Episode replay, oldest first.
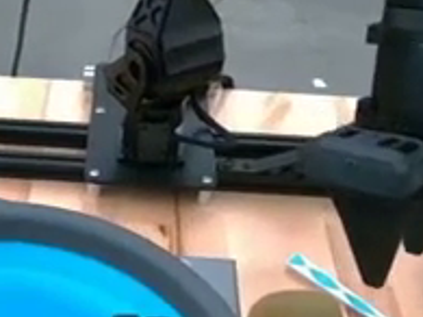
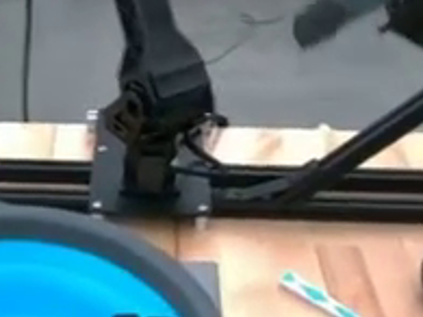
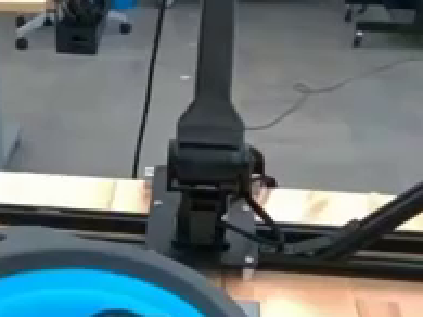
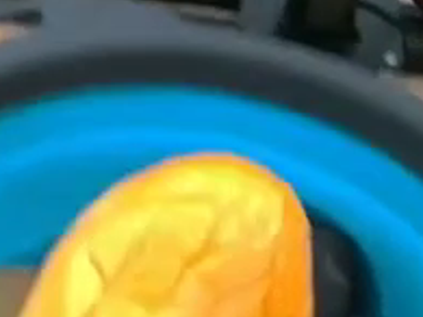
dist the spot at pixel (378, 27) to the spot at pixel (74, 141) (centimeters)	44.3
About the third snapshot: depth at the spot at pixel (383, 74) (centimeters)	376.8
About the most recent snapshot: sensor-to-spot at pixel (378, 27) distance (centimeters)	60.5
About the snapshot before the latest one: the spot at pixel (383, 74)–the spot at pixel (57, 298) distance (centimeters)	351.2
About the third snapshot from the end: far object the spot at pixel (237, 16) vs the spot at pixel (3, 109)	spot at pixel (237, 16)
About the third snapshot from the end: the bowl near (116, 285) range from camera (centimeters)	33.8
